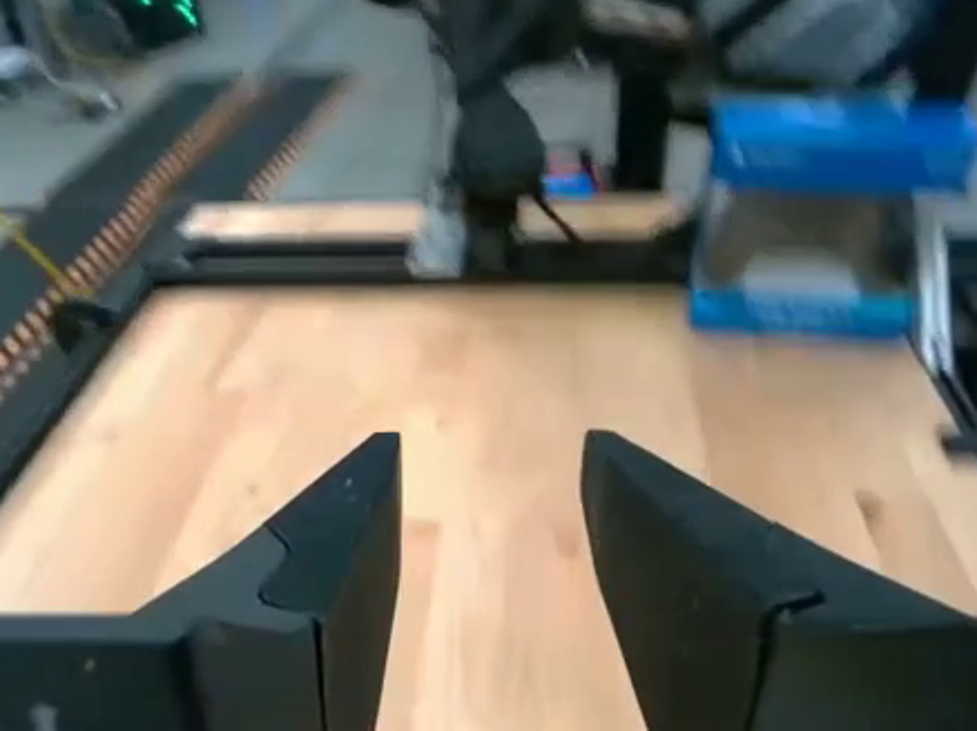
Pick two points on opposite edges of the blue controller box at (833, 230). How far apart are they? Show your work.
Actual size: about 18.8 cm
Endpoints: (825, 334), (844, 101)
Size in the image = sqrt((844 - 825)^2 + (334 - 101)^2) = 234 px
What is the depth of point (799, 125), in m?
0.524
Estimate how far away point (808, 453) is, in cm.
52.3
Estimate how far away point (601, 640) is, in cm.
43.0
